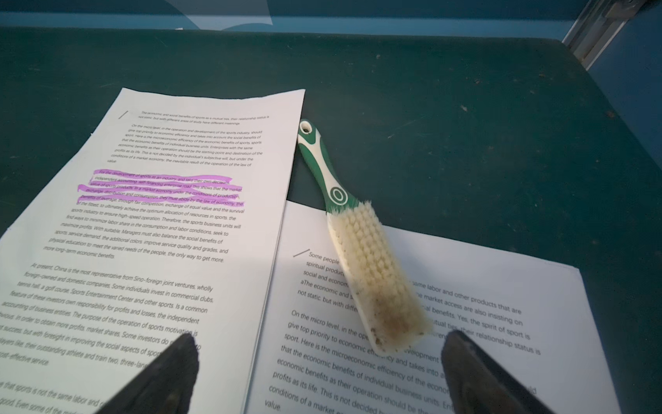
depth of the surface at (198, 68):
0.309 m.
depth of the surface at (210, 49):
0.333 m.
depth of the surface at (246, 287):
0.174 m.
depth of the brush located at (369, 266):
0.160 m.
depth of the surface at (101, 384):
0.143 m.
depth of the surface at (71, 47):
0.333 m.
